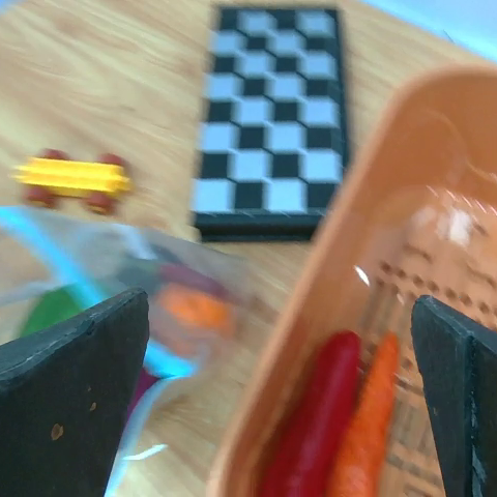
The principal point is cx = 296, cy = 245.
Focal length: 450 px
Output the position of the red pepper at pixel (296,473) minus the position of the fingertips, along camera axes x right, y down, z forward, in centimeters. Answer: (0.6, 13.8, 15.3)
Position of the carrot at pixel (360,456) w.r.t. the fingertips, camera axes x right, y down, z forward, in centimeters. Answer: (5.2, 13.3, 16.8)
